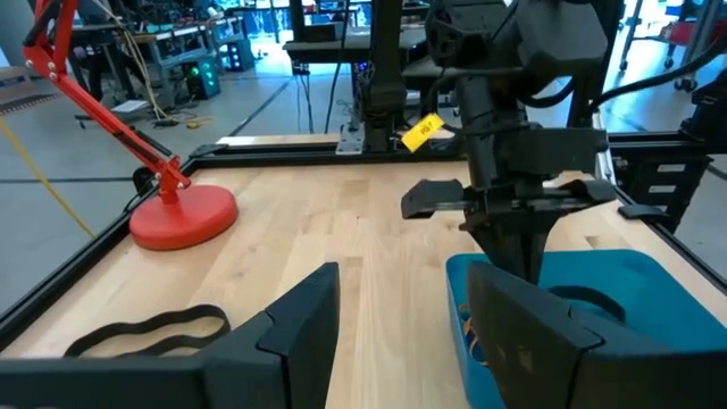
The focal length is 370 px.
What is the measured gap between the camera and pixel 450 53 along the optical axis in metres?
0.33

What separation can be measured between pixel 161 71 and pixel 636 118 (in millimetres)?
4696

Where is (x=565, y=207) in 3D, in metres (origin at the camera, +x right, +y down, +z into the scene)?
(0.166, -0.001, 0.306)

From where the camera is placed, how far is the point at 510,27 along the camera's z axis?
261mm

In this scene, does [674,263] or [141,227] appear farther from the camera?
[141,227]

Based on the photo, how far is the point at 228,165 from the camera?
71.5cm

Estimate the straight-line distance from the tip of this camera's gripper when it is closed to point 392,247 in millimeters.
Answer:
361

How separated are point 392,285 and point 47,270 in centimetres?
204.7

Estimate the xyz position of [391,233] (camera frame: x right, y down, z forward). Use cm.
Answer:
(3.3, 3.4, 49.7)

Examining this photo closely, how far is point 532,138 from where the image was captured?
26.2cm

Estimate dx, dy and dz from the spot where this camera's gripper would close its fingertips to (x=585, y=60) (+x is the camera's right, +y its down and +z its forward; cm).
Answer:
(13.6, -11.7, 13.3)

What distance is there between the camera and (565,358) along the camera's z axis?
0.06 metres

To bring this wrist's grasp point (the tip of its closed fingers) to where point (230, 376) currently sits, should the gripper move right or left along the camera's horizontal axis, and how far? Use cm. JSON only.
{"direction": "left", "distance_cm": 2.6}

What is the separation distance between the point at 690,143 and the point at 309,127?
118.06 inches

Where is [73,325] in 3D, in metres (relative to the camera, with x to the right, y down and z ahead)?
(-0.304, 0.121, 0.377)

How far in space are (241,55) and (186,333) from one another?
214.63 inches

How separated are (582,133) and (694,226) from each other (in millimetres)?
2238

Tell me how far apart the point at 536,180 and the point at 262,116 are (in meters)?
3.74

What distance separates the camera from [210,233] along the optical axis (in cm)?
50.1

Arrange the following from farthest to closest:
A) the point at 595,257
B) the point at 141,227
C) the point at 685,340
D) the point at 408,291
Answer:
the point at 141,227, the point at 408,291, the point at 595,257, the point at 685,340

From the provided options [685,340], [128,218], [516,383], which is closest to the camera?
[516,383]

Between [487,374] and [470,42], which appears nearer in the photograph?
[487,374]

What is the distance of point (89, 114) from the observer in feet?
1.60

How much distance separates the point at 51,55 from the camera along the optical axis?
0.47m

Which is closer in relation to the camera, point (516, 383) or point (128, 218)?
point (516, 383)

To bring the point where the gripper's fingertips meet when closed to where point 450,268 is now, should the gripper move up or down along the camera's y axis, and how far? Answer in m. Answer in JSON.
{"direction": "down", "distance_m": 0.036}

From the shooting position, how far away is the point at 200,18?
14.663 feet
